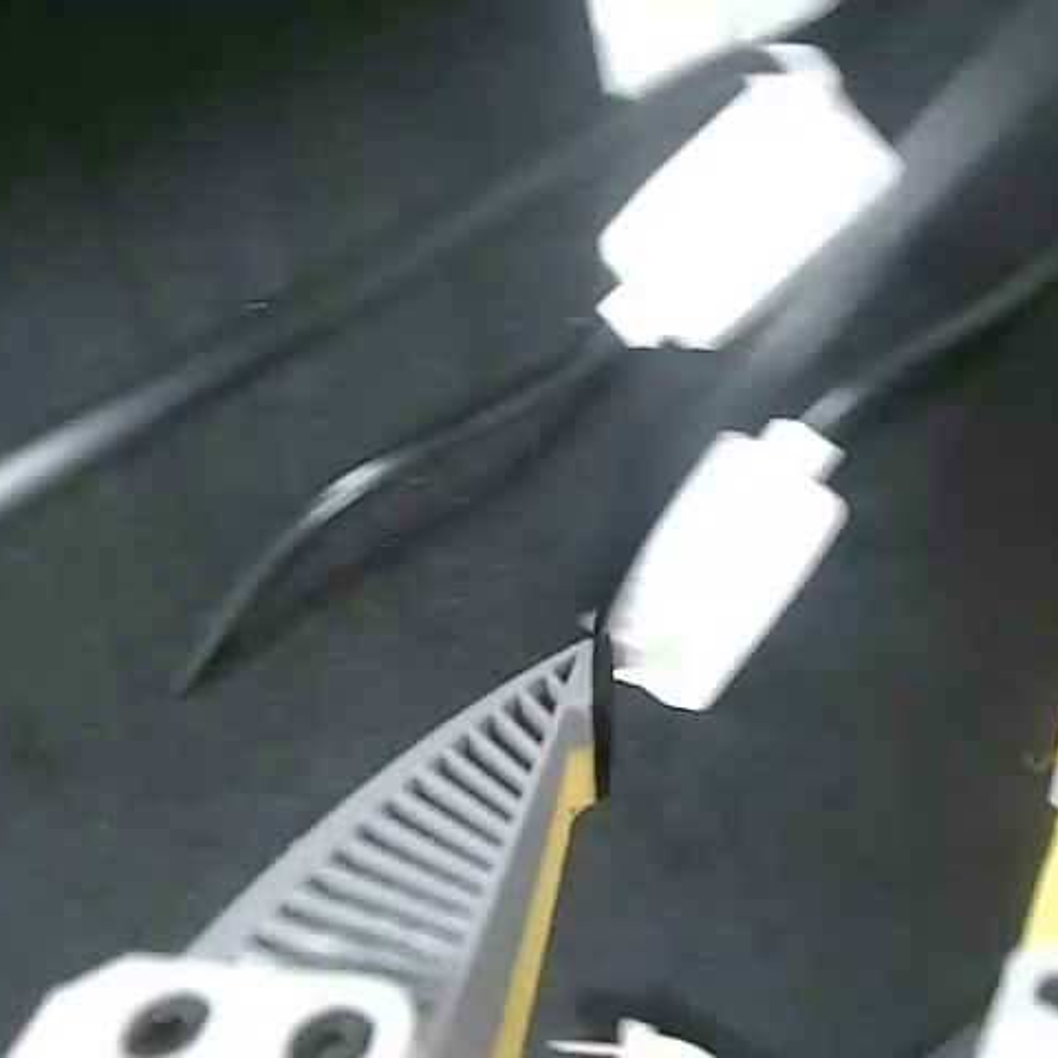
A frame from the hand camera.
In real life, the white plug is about 0.059 m long.
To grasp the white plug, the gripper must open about 0.030 m.
